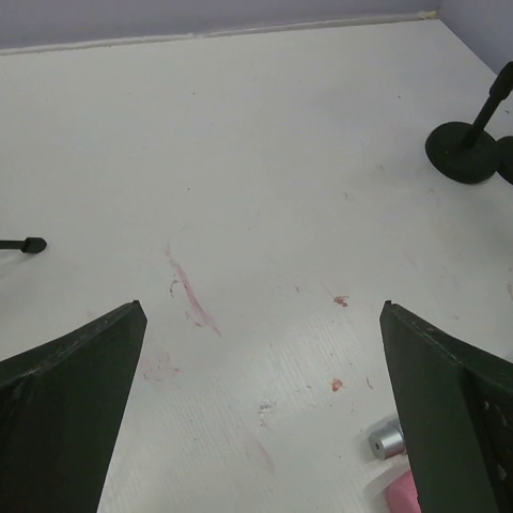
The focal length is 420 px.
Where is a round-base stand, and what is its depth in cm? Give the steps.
Pixel: (472, 165)
Opposite edges: (429, 136), (496, 169)
Size in the image = sqrt((496 - 429)^2 + (169 - 136)^2) = 75 px
Physical size: about 11.1 cm
Distance from the camera = focal length * physical size / size in the image = 420 * 11.1 / 75 = 62.2 cm
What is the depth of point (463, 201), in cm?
58.7
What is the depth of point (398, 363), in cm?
12.9
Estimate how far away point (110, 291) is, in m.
0.403
